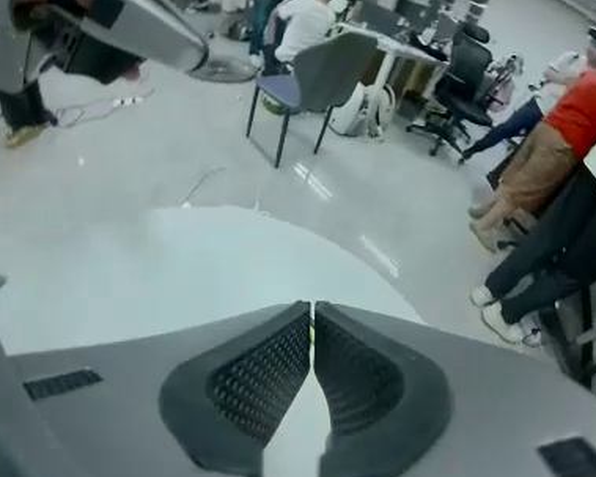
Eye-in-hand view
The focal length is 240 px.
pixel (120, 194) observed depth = 3.4 feet
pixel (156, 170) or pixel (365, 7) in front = Pixel (156, 170)
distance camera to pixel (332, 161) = 5.1 feet
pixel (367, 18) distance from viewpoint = 5.0 feet
